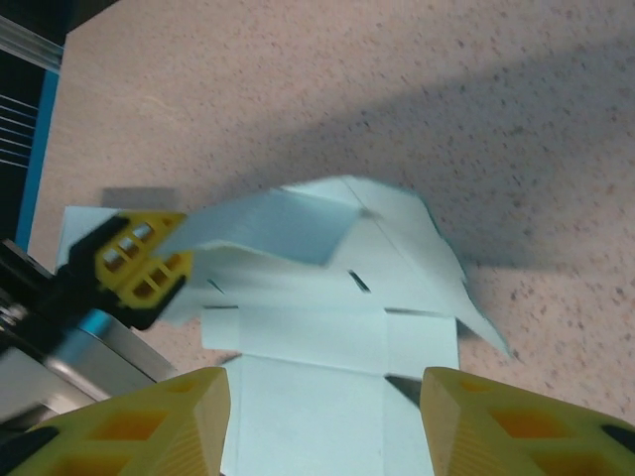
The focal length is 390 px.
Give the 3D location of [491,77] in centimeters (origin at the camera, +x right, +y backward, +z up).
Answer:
(10.8, -24.0, 10.2)

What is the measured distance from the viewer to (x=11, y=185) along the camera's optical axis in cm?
68.0

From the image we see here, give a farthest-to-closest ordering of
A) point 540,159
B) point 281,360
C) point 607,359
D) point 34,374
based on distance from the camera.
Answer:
point 281,360 → point 540,159 → point 607,359 → point 34,374

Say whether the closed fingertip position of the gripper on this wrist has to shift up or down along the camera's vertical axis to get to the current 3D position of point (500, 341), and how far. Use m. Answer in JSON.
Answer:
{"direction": "down", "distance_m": 0.020}

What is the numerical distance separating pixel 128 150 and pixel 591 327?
0.500m

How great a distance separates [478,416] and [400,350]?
0.599ft

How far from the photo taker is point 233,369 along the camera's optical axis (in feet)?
1.067

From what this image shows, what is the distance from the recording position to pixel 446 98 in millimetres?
255

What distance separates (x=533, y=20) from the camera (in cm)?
23.1

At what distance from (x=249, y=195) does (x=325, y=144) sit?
87mm

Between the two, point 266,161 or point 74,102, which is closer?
point 266,161

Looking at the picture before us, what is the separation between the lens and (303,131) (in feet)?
1.057

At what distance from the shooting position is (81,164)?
55.4 centimetres

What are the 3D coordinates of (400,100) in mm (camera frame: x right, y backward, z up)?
(58, -275, 100)

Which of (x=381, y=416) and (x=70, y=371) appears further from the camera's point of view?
(x=381, y=416)

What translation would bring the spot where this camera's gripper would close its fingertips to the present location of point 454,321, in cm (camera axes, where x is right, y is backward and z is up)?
(7.7, -13.0, -1.1)

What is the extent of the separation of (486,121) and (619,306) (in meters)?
0.125

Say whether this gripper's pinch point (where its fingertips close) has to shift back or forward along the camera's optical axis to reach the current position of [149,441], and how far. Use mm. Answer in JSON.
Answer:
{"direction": "back", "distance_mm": 33}

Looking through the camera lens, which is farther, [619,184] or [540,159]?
[540,159]

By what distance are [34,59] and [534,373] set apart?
0.884 metres

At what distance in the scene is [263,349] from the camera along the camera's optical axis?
1.012 ft

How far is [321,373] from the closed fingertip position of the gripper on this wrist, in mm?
193

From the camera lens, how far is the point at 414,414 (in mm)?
236

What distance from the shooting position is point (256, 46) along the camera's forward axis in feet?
1.222

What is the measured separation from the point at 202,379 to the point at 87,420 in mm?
22

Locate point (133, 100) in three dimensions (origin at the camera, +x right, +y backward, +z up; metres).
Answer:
(-0.238, -0.495, 0.182)

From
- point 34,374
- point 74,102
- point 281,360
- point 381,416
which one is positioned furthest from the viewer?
point 74,102
